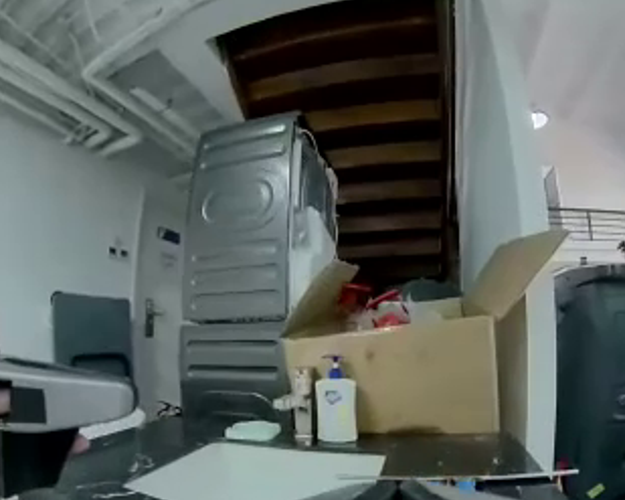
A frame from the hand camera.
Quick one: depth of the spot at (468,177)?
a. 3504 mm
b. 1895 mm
b

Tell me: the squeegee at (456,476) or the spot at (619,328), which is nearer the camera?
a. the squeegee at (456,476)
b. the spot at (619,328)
a

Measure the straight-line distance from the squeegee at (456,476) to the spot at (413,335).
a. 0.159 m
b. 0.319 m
b

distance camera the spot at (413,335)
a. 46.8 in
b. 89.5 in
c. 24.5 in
c

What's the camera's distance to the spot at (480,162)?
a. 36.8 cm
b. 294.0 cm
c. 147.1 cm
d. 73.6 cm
c

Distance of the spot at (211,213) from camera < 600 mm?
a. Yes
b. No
b

